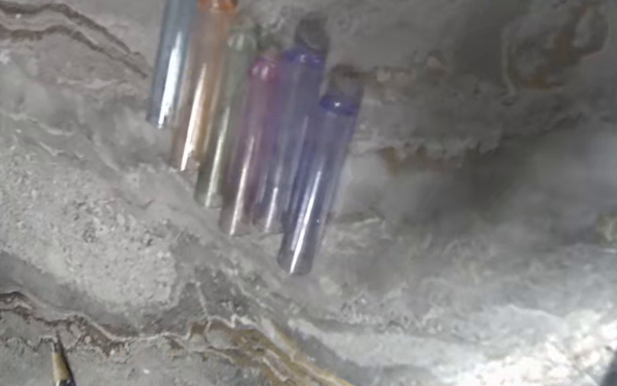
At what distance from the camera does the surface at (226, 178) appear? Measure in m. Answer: The surface at (226, 178) lies at roughly 0.153 meters from the camera.
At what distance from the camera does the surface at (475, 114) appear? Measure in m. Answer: The surface at (475, 114) lies at roughly 0.114 meters from the camera.
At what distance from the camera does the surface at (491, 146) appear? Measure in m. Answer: The surface at (491, 146) lies at roughly 0.114 meters from the camera.
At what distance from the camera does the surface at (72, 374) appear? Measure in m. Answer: The surface at (72, 374) lies at roughly 0.231 meters from the camera.
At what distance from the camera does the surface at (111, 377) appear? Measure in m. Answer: The surface at (111, 377) lies at roughly 0.217 meters from the camera.
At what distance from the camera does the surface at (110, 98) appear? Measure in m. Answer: The surface at (110, 98) lies at roughly 0.170 meters from the camera.
